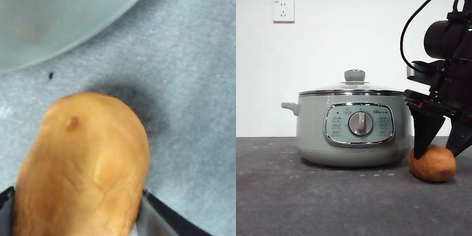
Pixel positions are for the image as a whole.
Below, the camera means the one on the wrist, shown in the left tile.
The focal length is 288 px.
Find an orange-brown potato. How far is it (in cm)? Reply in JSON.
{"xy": [81, 190], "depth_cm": 10.1}
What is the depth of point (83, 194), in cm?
10.1
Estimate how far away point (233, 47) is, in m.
0.15
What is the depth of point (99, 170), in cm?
10.1
